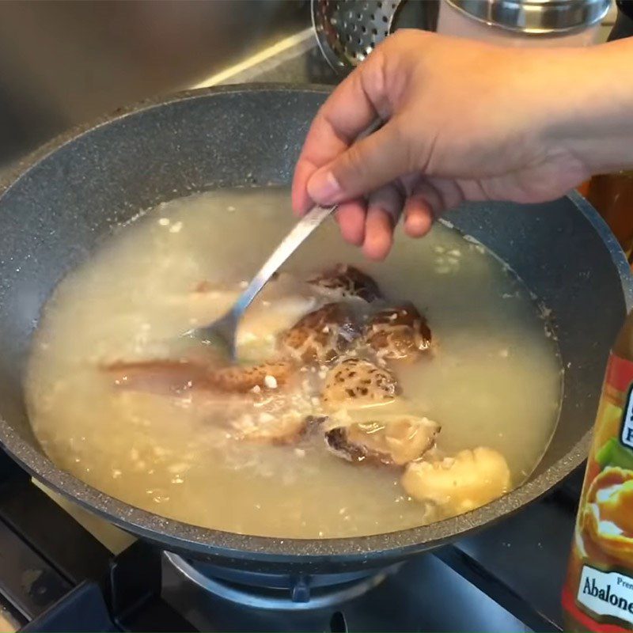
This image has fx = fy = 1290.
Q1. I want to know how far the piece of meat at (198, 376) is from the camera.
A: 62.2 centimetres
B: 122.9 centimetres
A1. A

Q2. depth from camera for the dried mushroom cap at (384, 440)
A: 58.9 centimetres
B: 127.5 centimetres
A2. A

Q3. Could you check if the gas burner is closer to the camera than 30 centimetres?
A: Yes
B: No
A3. B

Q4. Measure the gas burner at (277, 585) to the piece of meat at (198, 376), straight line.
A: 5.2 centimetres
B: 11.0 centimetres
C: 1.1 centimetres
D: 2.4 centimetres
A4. B

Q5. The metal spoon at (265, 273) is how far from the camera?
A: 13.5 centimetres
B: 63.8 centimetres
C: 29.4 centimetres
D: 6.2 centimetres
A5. B

